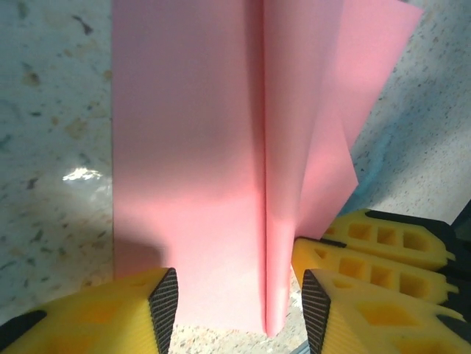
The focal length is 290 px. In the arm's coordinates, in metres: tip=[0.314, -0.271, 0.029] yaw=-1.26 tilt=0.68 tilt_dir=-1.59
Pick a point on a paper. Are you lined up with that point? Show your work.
Paper: at (236, 129)
Where the gripper would land if lowered vertically: (209, 246)
Gap right in the image ≈ 0.013 m
Gap up in the image ≈ 0.043 m
Image right, in the arm's axes = (cos(yaw), sin(yaw)) = (cos(-1.26), sin(-1.26)) = (0.306, -0.952)
Image up, in the arm's axes = (-sin(yaw), cos(yaw)) = (0.952, 0.306)
Move = gap right * image right + gap up * image up = 0.013 * (0.306, -0.952) + 0.043 * (0.952, 0.306) = (0.045, 0.001) m
Target = tip + move = (0.314, -0.271) + (0.045, 0.001) = (0.359, -0.270) m
Length of the move = sqrt(0.045^2 + 0.001^2) = 0.045 m
Lined up (within 0.02 m)? 0.045 >= 0.02, so no
